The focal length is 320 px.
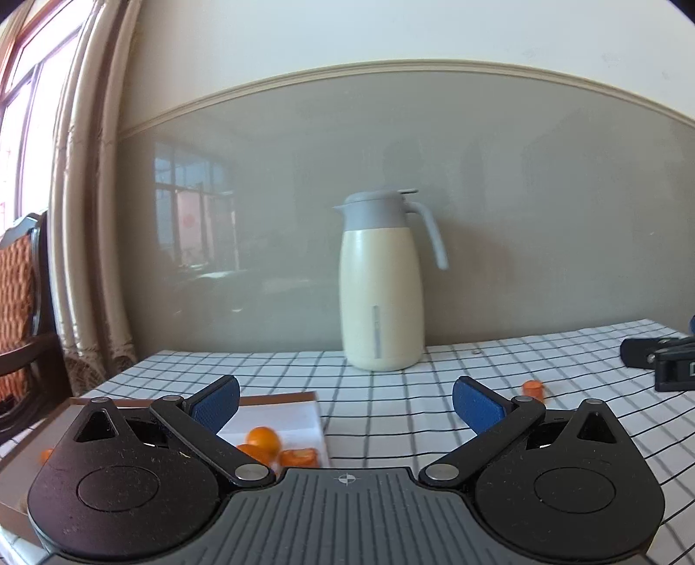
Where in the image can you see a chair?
(21,304)

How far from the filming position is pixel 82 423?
6.6 centimetres

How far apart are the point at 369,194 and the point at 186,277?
0.437 meters

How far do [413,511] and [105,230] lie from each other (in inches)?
30.79

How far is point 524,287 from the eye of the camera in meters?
0.575

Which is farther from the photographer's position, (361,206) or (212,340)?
(212,340)

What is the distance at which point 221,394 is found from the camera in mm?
117

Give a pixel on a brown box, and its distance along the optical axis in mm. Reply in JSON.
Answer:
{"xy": [282, 397], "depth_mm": 338}

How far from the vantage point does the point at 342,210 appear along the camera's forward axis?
19.77 inches

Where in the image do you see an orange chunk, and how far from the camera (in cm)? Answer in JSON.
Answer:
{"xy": [300, 456], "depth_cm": 25.8}

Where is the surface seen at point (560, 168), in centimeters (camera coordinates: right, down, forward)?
(44.1, -27.4, 52.6)

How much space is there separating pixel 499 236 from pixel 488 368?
262mm

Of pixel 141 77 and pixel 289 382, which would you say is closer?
pixel 289 382

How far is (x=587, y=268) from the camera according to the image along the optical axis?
0.551 metres

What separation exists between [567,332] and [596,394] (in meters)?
0.274

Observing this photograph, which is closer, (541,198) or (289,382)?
(289,382)

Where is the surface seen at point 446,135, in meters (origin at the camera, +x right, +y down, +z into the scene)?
(0.190, -0.316, 0.547)

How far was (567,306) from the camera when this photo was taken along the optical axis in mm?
568

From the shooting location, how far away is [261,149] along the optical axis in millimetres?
589

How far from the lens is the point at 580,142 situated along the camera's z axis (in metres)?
0.508
